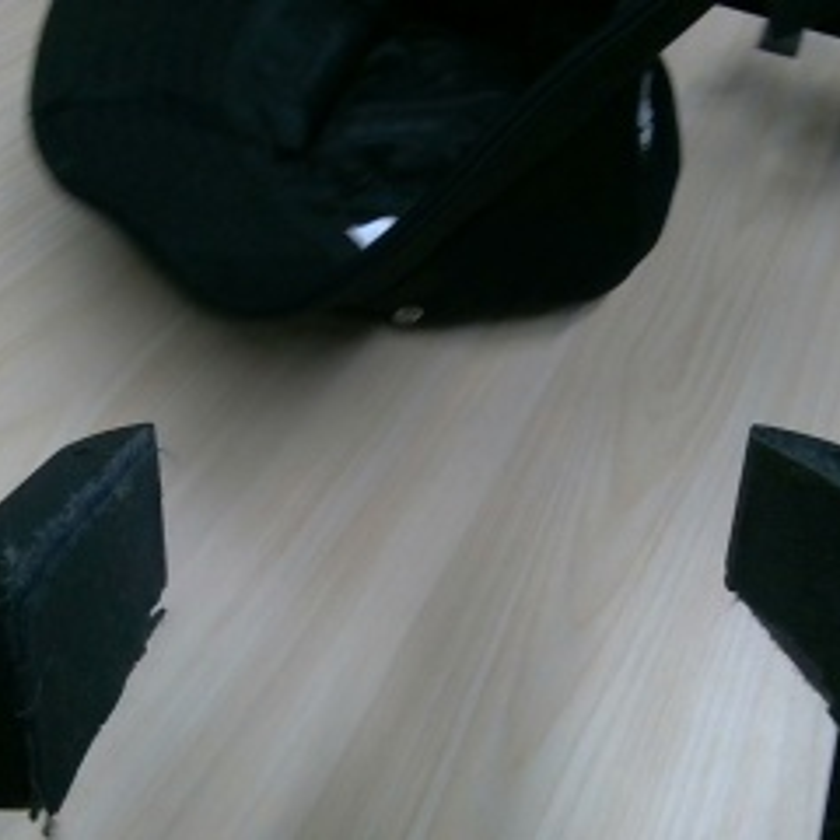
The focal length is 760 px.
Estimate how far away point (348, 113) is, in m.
0.33
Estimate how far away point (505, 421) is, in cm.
24.8
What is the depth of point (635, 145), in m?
0.24
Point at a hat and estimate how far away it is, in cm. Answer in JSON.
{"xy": [393, 159], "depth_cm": 31.3}
